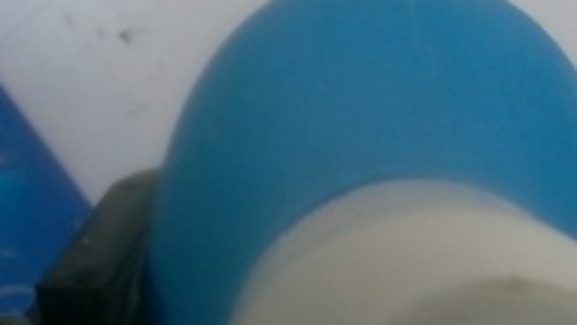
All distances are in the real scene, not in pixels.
How far off is pixel (44, 119) from pixel (80, 135)? Answer: Around 2.2cm.
Is pixel (31, 135) less than 61cm out from the lens? (yes/no) Answer: Yes.
Depth estimate for pixel (147, 41), please. Answer: Around 37.1cm.
Estimate how far from the lens pixel (80, 135) is. Answer: Around 37.9cm.
Let me check the distance from pixel (147, 41) to pixel (62, 10). Answer: Around 5.0cm.
